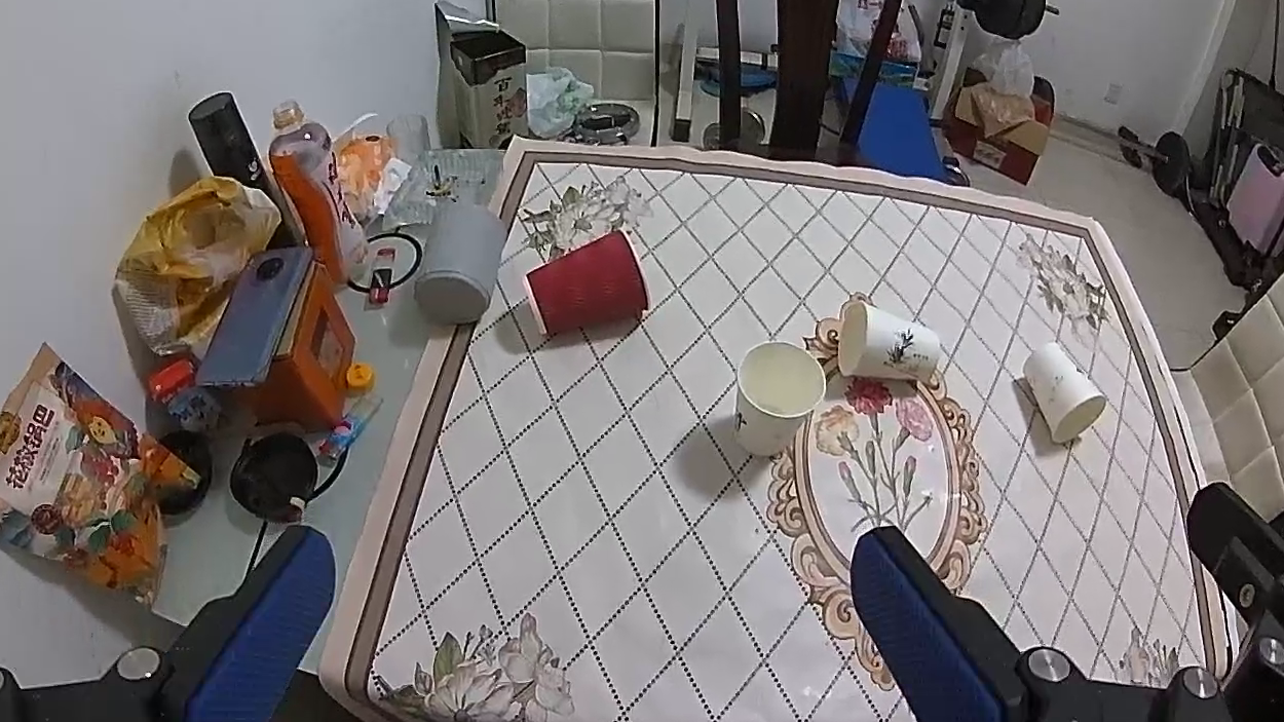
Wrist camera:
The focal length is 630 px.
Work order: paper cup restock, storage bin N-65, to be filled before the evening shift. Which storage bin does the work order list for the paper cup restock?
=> The work order lists storage bin N-65.
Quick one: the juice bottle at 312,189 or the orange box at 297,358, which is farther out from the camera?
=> the juice bottle
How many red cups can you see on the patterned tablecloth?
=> Just one.
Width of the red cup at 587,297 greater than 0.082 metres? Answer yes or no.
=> yes
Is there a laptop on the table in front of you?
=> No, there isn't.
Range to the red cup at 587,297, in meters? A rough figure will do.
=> 0.61 metres
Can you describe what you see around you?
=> I'm looking at a table with a patterned, flower-decorated cover and a few cups on it, some lying on their sides. To the left is a cluttered surface with a bottle, bags and a snack packet. Chairs and exercise equipment are visible in the background.
